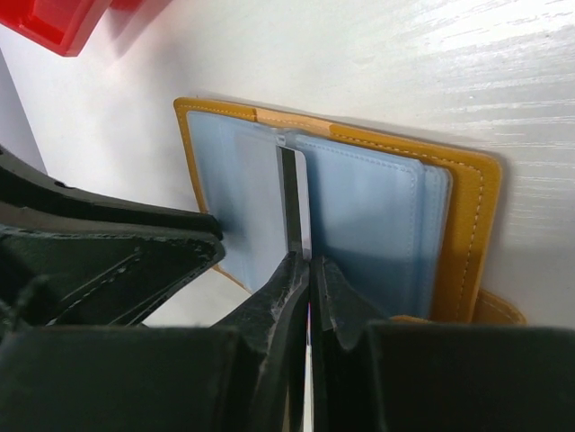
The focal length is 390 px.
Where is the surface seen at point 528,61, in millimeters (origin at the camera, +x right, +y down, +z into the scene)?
(57, -36, 86)

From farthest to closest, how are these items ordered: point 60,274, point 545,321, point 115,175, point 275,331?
point 115,175, point 60,274, point 545,321, point 275,331

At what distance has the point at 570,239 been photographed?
0.09 metres

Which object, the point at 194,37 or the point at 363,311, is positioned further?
the point at 194,37

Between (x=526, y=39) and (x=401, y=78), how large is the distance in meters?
0.04

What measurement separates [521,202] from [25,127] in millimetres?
674

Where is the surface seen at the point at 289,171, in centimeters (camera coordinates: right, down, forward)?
(0.1, -1.7, 14.6)

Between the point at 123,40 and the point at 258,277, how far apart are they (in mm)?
170

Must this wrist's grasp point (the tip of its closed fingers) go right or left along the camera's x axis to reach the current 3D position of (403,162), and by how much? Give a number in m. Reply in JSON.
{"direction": "right", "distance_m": 0.025}

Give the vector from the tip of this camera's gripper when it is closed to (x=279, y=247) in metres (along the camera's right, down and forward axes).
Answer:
(-0.012, -0.004, 0.019)

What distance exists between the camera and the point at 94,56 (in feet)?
0.95

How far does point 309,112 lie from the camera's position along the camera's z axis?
0.476ft

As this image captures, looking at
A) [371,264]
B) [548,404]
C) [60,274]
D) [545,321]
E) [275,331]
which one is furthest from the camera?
[60,274]

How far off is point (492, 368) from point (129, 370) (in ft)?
0.10

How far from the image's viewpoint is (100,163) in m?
0.36

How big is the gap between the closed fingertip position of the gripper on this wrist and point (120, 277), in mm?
88

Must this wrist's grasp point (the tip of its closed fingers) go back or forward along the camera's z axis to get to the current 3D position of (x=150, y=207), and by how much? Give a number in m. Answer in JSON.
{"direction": "forward", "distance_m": 0.057}

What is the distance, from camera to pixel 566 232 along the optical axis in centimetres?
9.1

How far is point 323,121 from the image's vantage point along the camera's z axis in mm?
138

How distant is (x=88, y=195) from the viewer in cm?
20.1

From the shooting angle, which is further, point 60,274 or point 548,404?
point 60,274

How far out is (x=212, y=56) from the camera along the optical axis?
180mm

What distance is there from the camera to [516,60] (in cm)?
8.8

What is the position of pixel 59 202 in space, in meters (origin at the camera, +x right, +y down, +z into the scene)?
(-0.107, -0.007, 0.190)

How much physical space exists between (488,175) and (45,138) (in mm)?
547

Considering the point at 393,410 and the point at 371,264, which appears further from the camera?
the point at 371,264

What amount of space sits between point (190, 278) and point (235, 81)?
9.3 cm
